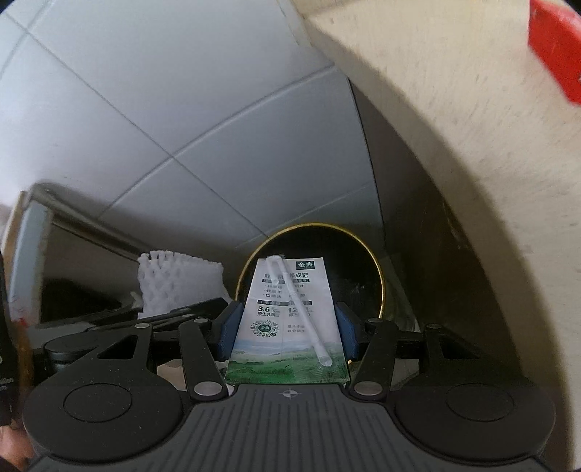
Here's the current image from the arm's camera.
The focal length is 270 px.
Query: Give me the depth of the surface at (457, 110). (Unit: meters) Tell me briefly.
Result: Along the camera's viewing axis, the surface at (457, 110) is 0.090 m out.
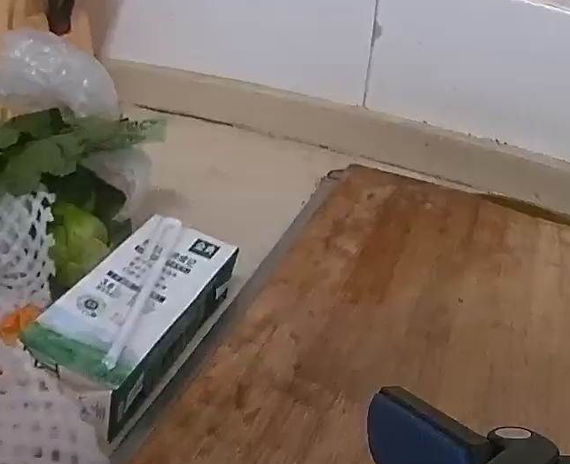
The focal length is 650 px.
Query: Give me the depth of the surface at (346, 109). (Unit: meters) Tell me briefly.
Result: Along the camera's viewing axis, the surface at (346, 109) is 0.583 m out.
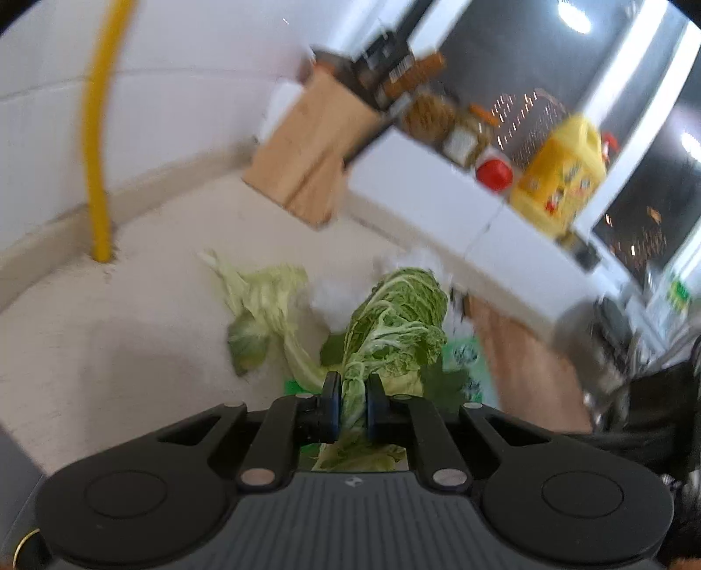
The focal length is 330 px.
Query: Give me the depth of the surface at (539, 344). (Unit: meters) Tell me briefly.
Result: Along the camera's viewing axis, the surface at (539, 344) is 0.509 m out.
